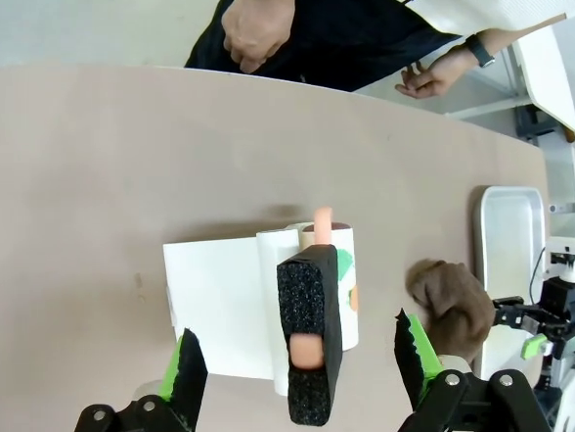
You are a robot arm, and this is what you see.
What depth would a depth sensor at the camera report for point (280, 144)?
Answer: The range from the camera to point (280, 144) is 31.4 centimetres.
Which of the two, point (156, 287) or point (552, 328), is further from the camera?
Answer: Measured from the camera, the farther of point (156, 287) and point (552, 328) is point (552, 328).
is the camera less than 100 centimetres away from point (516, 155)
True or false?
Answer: true
